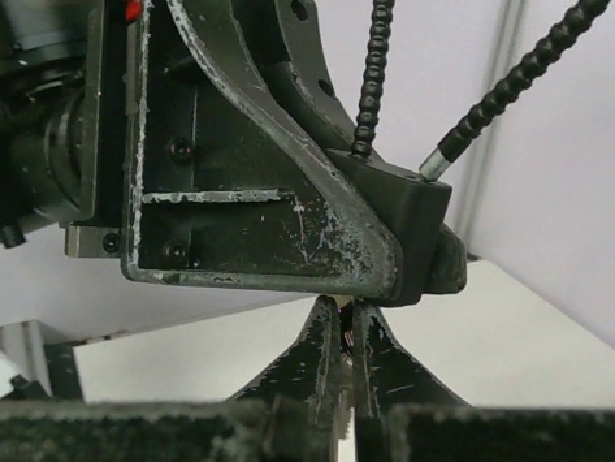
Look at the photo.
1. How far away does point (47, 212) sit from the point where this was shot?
26.1 centimeters.
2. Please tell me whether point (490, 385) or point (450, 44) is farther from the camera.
Point (450, 44).
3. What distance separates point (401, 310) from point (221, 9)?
72.8 centimeters.
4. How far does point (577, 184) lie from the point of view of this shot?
83.4 centimeters.
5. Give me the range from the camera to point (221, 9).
16.8 centimeters.
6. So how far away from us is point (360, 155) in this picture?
14.5 centimeters.
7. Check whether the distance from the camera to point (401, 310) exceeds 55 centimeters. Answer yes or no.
Yes.
